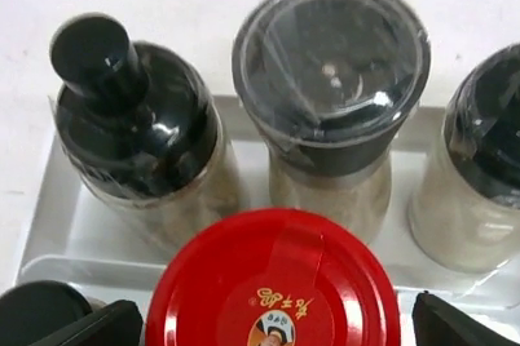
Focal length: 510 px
What's the horizontal offset of the grey-lidded jar near (331,54) from the tool tip in this view? (Unit: centimeters) right by 1.8
How far forward must the end effector still travel before its fingertips draw even with the grey-lidded jar near (331,54)? (Unit: centimeters) Just the number. 6.5
distance gripper fingertips→the red-capped jar near (273,322)? (Unit: centimeters) Just the number. 2.0
